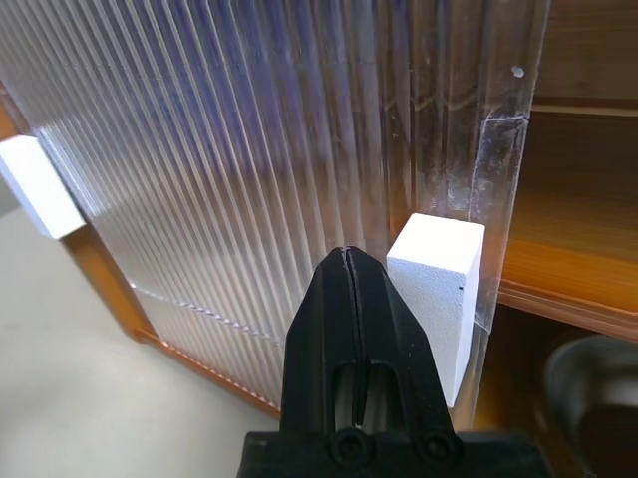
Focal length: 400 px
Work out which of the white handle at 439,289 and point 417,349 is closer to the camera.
Point 417,349.
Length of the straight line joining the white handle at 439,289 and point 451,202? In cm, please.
2.9 cm.
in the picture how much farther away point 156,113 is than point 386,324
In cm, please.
10.8 cm.
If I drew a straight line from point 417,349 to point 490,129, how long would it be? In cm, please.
6.3 cm.
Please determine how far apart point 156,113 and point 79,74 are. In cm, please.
5.7 cm.
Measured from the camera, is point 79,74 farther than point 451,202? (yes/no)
Yes.
